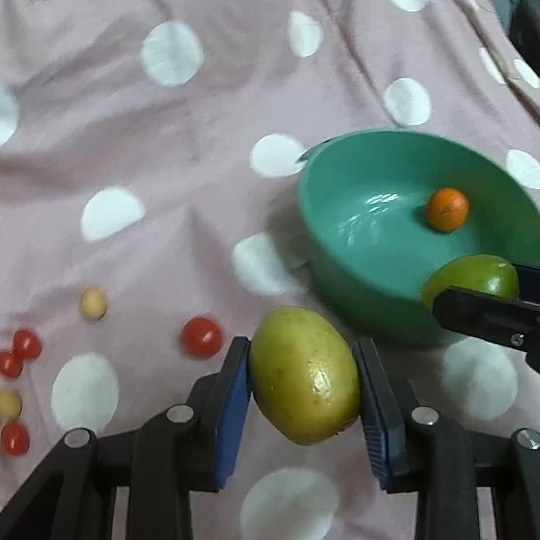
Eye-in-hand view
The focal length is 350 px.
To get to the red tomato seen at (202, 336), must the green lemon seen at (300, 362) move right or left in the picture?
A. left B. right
A
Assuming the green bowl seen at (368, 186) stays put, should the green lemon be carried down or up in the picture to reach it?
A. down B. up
B
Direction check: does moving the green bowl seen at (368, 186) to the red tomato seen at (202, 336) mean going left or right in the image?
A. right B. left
B
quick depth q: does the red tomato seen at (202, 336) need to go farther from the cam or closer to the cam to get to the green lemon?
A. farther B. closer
B
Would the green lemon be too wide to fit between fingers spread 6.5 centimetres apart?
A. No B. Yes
A
